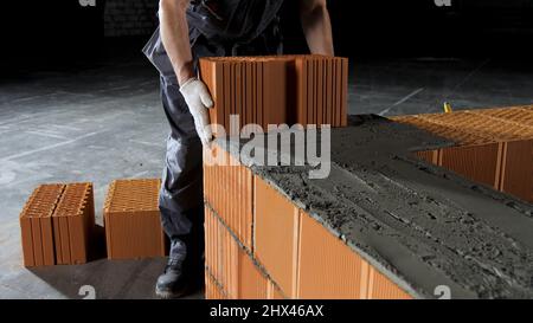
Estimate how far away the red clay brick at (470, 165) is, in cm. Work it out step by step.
Edge pixels: (438, 160), (500, 160)
Actual size: about 27.8 cm
Apparent size = 500 - 438 = 62 px
Focal length: about 570 px
Distance from the camera = focal length * actual size / apparent size = 570 * 27.8 / 62 = 255.6 cm
